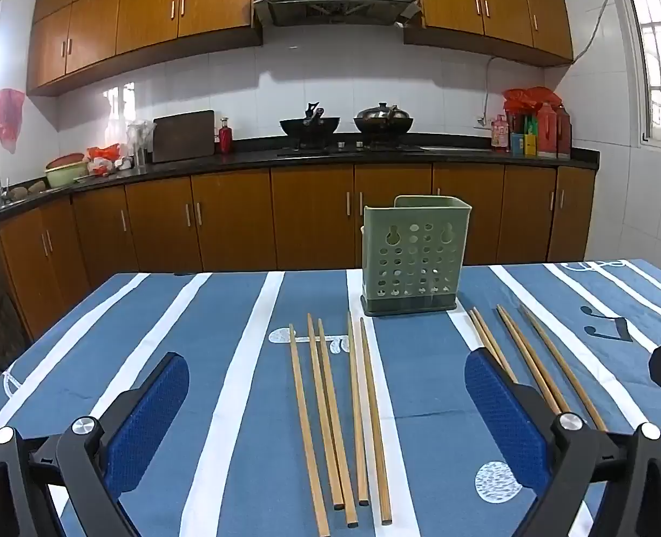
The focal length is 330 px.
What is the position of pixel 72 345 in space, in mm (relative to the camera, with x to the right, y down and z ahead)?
(-345, 107, 339)

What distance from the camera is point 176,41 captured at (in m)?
1.352

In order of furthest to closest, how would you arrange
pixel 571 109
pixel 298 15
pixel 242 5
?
1. pixel 571 109
2. pixel 298 15
3. pixel 242 5

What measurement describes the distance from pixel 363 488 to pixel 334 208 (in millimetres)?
1402

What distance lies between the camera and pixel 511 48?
1.528 m

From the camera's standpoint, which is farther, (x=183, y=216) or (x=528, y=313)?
(x=183, y=216)

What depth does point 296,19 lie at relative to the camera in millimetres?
1546

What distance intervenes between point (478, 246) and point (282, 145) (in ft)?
4.204

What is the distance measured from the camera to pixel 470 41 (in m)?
1.553

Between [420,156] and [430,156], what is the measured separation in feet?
0.172

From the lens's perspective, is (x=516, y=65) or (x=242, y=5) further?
(x=516, y=65)

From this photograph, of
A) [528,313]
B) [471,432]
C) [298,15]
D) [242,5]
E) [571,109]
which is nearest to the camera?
[471,432]

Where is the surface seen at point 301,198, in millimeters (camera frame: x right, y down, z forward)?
(-132, -321, 1500)

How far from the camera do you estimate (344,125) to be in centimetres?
190.8

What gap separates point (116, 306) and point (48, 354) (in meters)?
0.147

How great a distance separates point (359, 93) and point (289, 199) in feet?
2.972

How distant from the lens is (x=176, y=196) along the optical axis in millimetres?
1444

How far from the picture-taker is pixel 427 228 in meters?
0.387

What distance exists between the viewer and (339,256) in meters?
1.625

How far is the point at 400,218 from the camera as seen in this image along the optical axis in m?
0.377

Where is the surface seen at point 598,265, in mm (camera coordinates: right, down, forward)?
(585, -1, 554)

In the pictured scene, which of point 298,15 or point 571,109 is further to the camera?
point 571,109

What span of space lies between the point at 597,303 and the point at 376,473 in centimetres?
45.5
